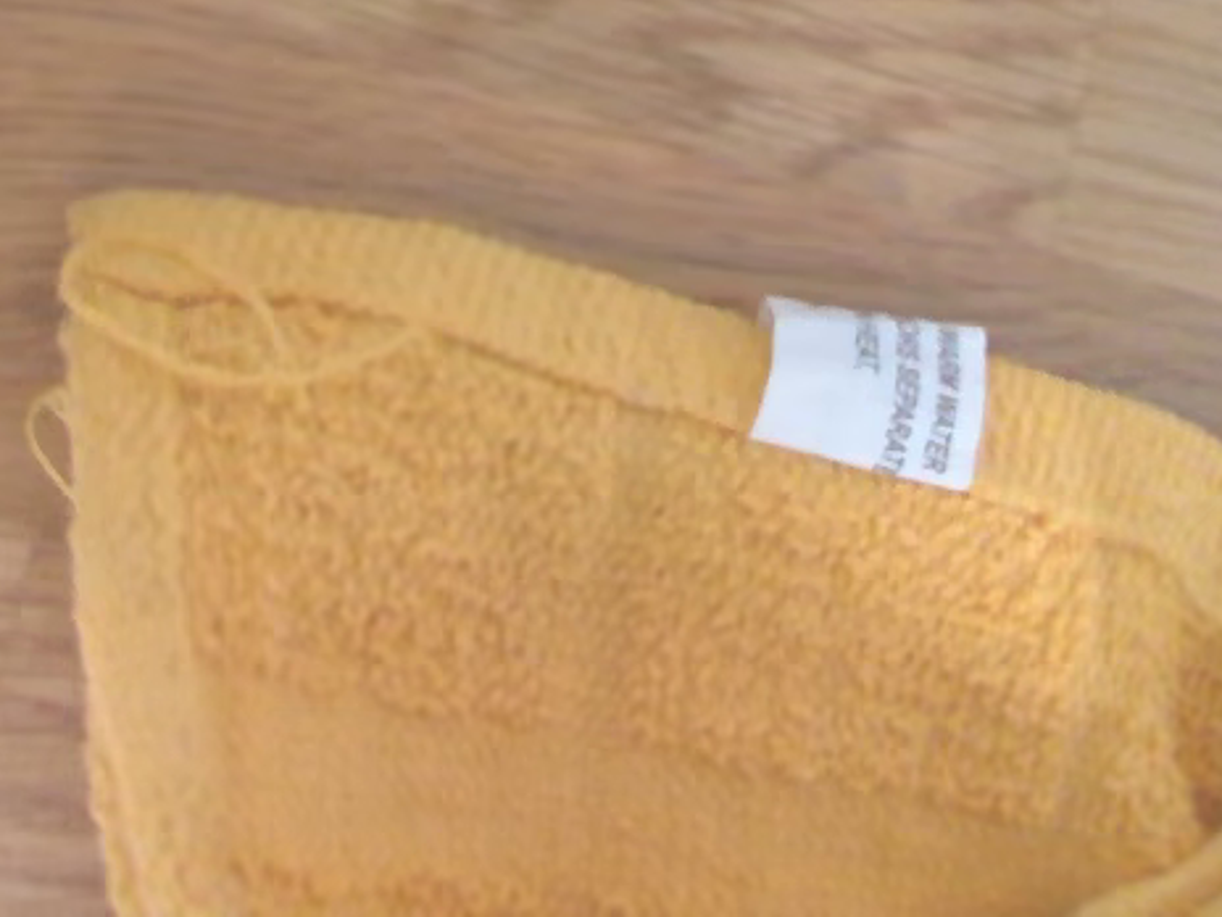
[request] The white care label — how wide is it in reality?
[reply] 1.5 cm
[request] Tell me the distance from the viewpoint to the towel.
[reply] 15.0 cm
